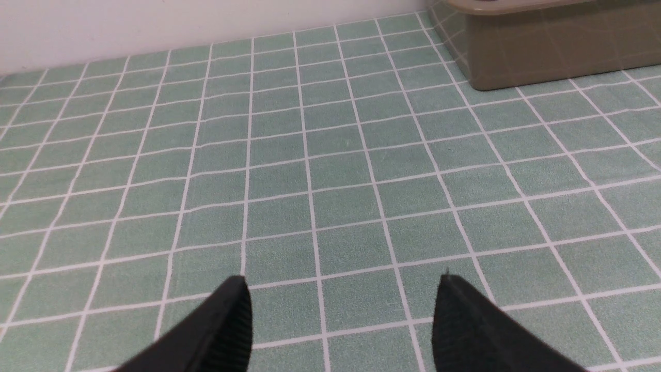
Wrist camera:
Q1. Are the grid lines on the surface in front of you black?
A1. No, the grid lines are white or pale.

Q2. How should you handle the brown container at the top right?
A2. Grip its rim gently and keep it level.

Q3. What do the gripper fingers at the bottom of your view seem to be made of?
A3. They seem to be made of dark plastic or rubber.

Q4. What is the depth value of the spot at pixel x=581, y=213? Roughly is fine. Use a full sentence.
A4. The spot at pixel x=581, y=213 lies at roughly 12 inches from the camera.

